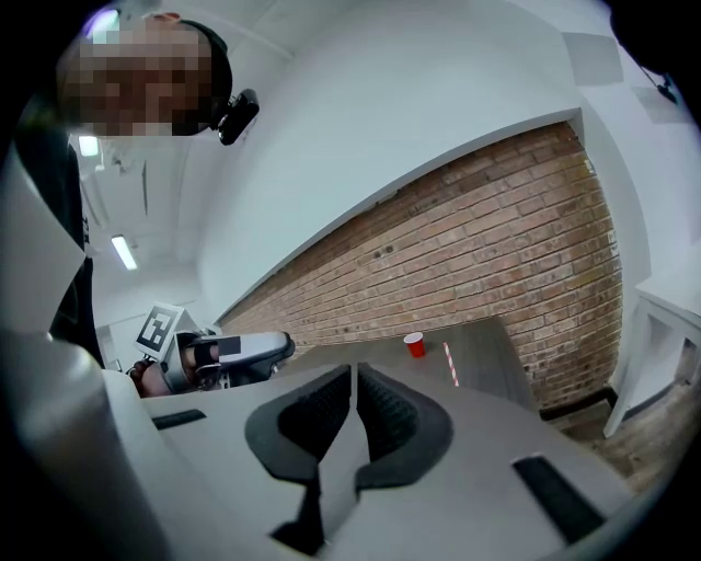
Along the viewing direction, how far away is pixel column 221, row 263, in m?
1.980 metres

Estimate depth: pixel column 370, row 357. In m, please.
0.782 metres

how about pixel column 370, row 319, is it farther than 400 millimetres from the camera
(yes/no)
Yes

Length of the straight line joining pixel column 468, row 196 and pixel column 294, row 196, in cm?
97.1 centimetres

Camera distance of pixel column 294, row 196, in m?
0.967 metres

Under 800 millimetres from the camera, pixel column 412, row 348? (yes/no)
Yes

